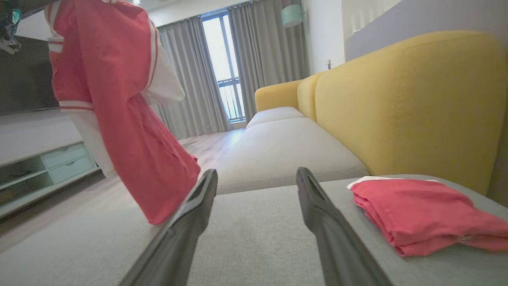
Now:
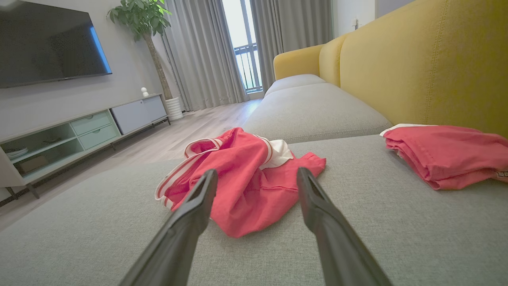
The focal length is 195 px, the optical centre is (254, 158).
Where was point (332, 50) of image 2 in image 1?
[308, 87]
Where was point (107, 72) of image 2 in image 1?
hidden
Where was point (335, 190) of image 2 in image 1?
[302, 257]
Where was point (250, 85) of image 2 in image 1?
[233, 116]
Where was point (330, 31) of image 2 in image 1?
[306, 67]
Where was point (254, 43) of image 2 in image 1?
[236, 77]
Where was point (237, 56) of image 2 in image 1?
[220, 88]
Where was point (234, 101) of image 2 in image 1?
[218, 131]
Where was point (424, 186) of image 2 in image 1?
[390, 251]
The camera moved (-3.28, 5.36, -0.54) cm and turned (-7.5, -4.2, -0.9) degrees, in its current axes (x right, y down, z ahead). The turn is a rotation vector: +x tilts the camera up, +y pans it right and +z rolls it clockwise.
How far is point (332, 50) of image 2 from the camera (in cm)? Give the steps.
Match in image 1: (308, 87)
Lens distortion: small
Without the rotation = (308, 87) rotated by (7.5, 4.2, 0.9) degrees = (329, 55)
Parallax in y = 55 - 50 = 5 px, too small to triangulate
Depth by eye ≈ 159.2 cm
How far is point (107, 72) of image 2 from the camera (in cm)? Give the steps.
Match in image 1: hidden, so can't triangulate
Depth by eye ≈ 242.2 cm
